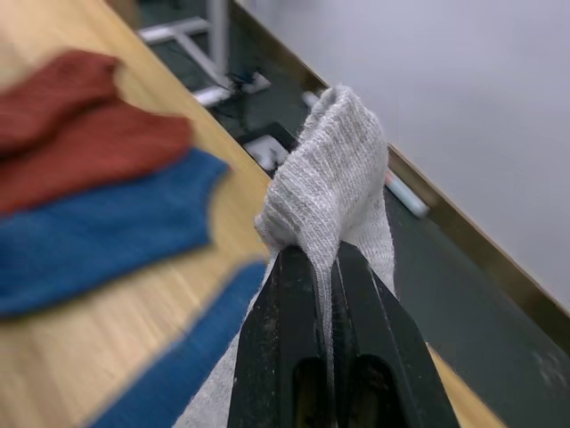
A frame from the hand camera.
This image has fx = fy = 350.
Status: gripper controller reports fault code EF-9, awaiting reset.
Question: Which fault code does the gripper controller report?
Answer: EF-9

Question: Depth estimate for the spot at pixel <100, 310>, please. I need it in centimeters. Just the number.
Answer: 21.6

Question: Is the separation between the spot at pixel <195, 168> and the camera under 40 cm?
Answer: Yes

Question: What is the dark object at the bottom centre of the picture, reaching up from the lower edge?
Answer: a black gripper

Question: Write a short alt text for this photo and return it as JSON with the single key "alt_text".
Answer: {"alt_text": "A black gripper holds a light grey piece of knitted fabric near the edge of a table, with blurry red and blue fabric items lying behind it."}

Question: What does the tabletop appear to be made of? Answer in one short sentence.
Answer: The tabletop appears to be made of light-coloured wood.

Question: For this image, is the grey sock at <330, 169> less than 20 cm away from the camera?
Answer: Yes

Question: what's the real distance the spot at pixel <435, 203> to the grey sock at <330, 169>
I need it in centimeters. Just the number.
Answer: 115.7

